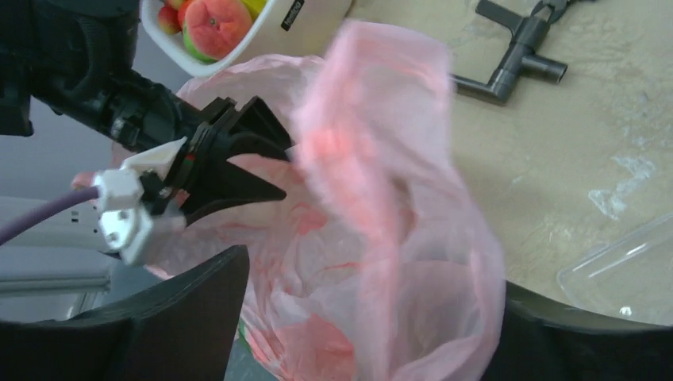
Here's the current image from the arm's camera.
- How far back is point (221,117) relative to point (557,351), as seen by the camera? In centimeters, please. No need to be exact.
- 20 cm
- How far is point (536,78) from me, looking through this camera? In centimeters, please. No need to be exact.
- 36 cm
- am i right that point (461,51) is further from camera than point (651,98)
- yep
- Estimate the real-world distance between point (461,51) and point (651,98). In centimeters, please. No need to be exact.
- 19 cm
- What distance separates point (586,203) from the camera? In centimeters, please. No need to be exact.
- 32 cm
